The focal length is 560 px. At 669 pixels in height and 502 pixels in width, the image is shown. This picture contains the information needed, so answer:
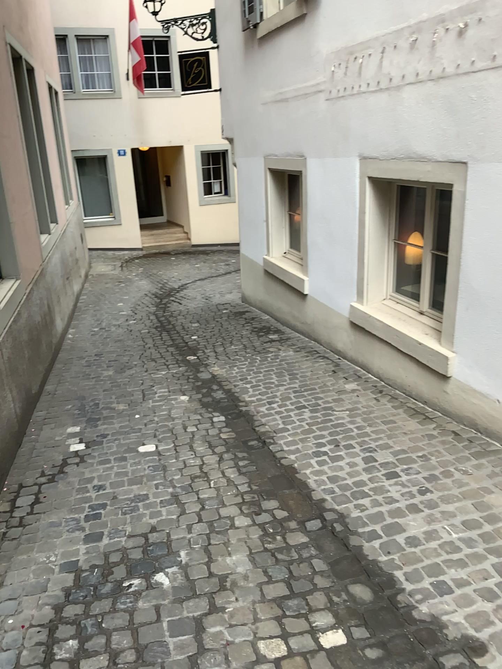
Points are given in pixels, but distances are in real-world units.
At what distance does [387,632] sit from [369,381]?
258 centimetres

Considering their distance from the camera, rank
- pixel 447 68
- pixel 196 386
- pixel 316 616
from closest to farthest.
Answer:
pixel 316 616 < pixel 447 68 < pixel 196 386

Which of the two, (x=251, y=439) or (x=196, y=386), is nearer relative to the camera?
(x=251, y=439)

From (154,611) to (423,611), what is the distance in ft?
3.29

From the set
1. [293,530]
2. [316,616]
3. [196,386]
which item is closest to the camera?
[316,616]

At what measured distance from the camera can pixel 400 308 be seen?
4.43 m

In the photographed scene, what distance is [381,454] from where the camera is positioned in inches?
128

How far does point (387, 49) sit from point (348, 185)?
1.10 meters

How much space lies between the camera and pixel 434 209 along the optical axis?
3910 mm

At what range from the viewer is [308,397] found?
4.23 m

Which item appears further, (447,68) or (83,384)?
(83,384)

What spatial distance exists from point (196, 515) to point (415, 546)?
105 cm

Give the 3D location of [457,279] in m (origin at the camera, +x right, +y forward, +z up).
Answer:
(1.26, 3.39, 0.29)

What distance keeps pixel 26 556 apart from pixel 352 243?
338cm

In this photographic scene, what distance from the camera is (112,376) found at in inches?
193

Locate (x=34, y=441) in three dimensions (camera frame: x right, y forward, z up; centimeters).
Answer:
(-144, 374, -77)

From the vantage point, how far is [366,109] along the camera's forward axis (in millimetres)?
4250

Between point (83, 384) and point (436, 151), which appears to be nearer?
point (436, 151)

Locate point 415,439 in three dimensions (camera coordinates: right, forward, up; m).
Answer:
(1.01, 3.39, -0.68)

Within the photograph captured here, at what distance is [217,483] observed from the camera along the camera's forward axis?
3.08m

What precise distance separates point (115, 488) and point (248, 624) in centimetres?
129

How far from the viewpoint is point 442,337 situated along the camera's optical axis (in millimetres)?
3852

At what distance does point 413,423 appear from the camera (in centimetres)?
360
